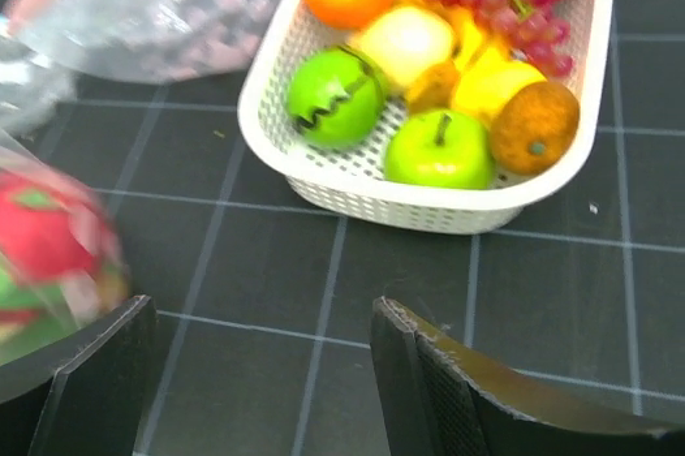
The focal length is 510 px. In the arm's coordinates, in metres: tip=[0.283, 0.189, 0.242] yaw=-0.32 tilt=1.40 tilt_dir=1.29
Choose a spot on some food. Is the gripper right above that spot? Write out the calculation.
Food: at (535, 127)
Going straight down, the gripper lands at: (336, 445)
Gap right in the picture ≈ 0.139 m
Gap up in the picture ≈ 0.159 m
Picture right, in the arm's axes = (cos(yaw), sin(yaw)) = (cos(-0.32), sin(-0.32)) = (0.949, -0.315)
Picture up, in the arm's axes = (-sin(yaw), cos(yaw)) = (0.315, 0.949)
Move = gap right · picture right + gap up · picture up = 0.139 · (0.949, -0.315) + 0.159 · (0.315, 0.949) = (0.182, 0.107) m
New position = tip + move = (0.283, 0.189) + (0.182, 0.107) = (0.465, 0.296) m
Distance to move = √(0.182² + 0.107²) = 0.211 m
Lined up (within 0.02 m)? 0.211 ≥ 0.02, so no
